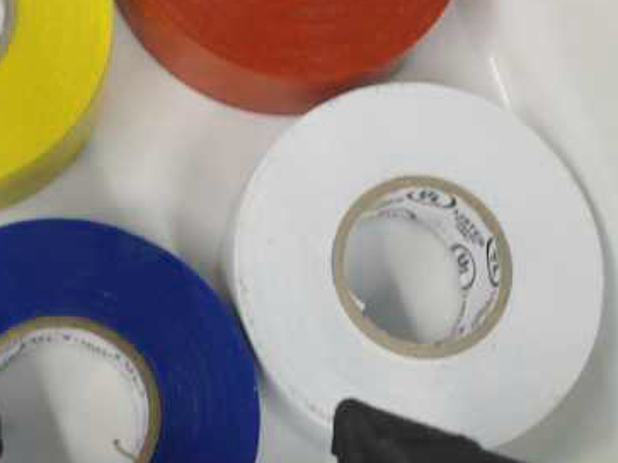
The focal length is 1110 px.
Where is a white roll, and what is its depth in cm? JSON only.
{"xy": [283, 271], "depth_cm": 21.9}
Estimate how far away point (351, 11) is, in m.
0.226
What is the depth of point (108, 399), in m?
0.224
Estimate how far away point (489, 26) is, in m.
0.248
